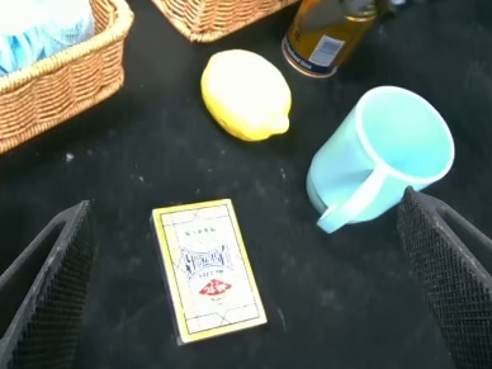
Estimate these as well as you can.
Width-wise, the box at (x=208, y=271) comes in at 0.061 m.
